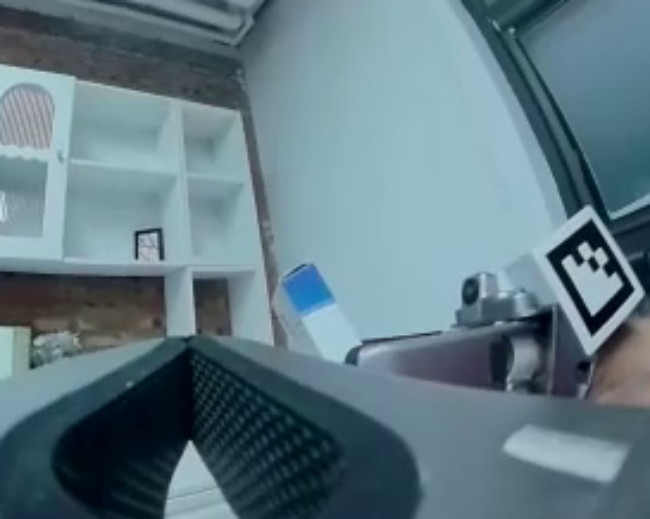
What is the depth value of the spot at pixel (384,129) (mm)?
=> 1388 millimetres.
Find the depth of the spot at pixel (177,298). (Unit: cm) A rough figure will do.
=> 119 centimetres.
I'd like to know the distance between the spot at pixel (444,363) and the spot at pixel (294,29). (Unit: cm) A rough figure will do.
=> 189 centimetres.
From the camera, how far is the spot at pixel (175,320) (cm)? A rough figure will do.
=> 120 centimetres.
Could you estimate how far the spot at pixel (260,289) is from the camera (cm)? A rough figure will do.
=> 132 centimetres.
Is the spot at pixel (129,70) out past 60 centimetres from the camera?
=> Yep.
